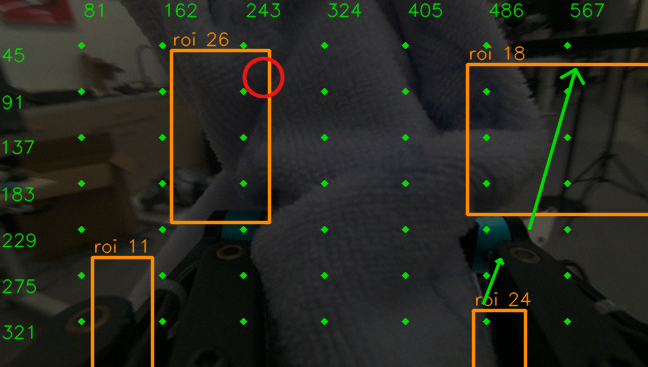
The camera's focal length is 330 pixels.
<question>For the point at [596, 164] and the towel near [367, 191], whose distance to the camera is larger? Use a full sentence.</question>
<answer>From the camera's viewpoint, the farther of the point at [596, 164] and the towel near [367, 191] is the point at [596, 164].</answer>
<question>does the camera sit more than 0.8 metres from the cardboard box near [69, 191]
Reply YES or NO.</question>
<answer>YES.</answer>
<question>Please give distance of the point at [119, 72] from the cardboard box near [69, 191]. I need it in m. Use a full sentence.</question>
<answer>Between the point at [119, 72] and the cardboard box near [69, 191], the distance is 1.53 metres.</answer>
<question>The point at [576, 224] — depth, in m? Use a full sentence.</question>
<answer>The camera sees the point at [576, 224] at a depth of 1.99 metres.</answer>
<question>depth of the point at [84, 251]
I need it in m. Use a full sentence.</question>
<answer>The distance between the camera and the point at [84, 251] comes out to 2.01 metres.</answer>
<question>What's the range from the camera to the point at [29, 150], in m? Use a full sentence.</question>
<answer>The z-distance from the camera to the point at [29, 150] is 1.96 metres.</answer>
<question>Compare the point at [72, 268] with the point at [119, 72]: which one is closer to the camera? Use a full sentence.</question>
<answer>Of the point at [119, 72] and the point at [72, 268], the one nearer the lens is the point at [72, 268].</answer>
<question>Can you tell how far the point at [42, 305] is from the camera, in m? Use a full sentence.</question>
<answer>The point at [42, 305] is at a depth of 1.48 metres.</answer>
